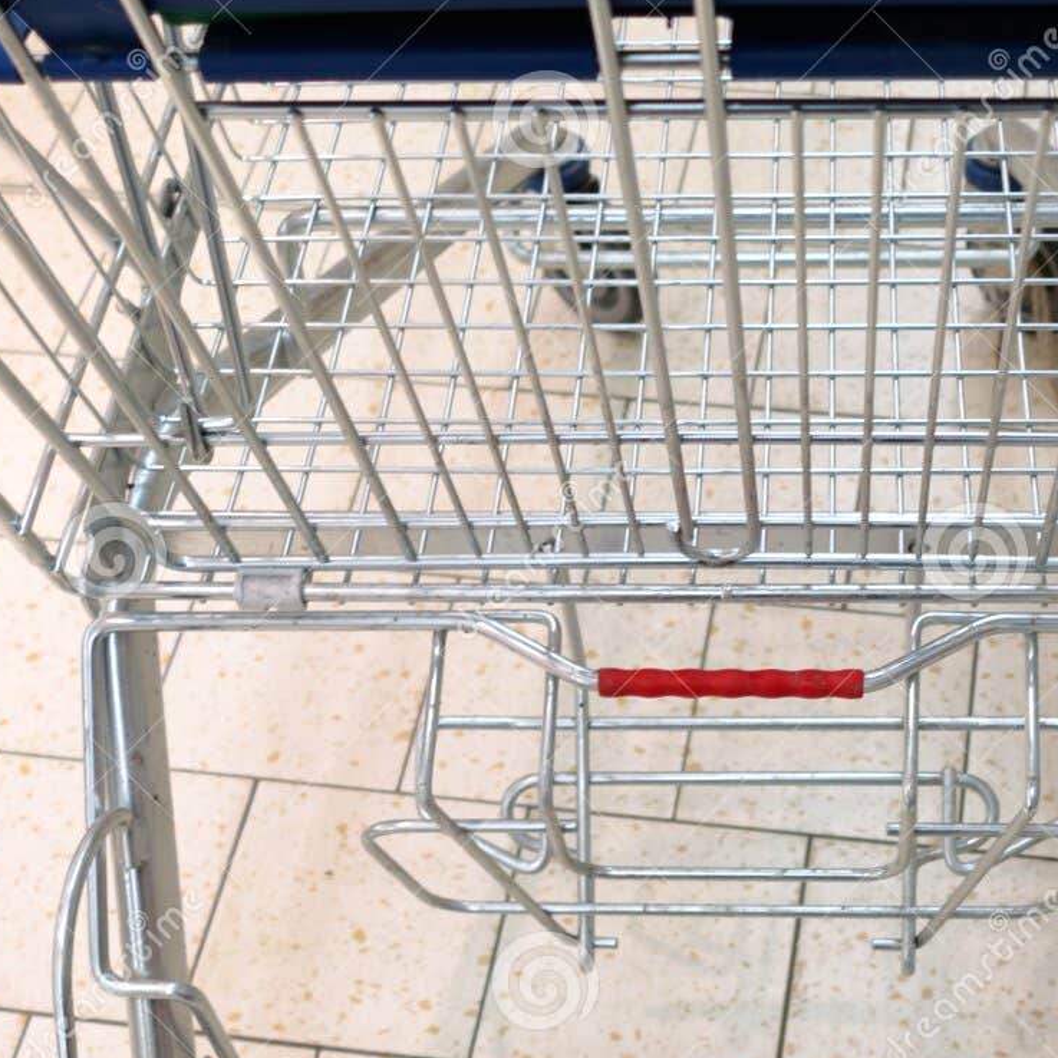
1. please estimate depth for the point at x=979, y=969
It's 1.34 meters away.
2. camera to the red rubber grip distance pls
Close to 0.99 meters.
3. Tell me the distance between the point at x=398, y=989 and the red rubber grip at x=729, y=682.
That's roughly 0.45 meters.
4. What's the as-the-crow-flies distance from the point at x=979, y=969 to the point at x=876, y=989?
My estimate is 0.07 meters.
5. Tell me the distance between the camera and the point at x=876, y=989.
Roughly 1.33 meters.
